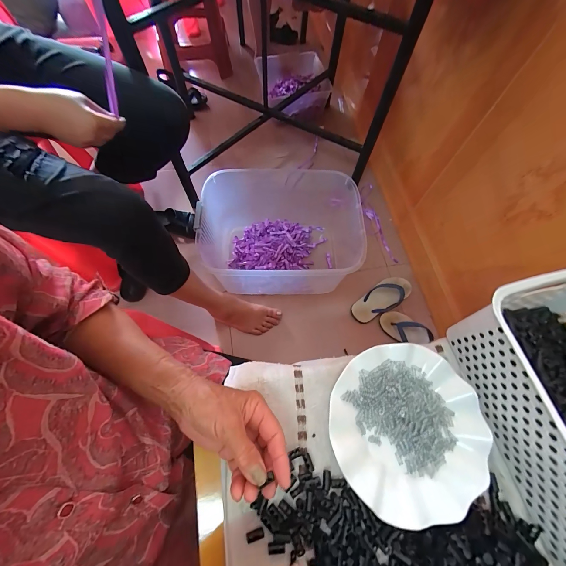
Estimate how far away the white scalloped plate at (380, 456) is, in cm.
31.6
